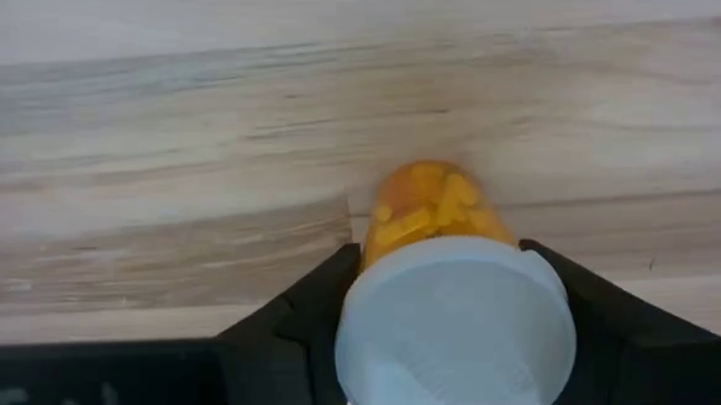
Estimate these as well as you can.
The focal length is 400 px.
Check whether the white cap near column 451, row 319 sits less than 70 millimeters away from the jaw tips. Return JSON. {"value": true}
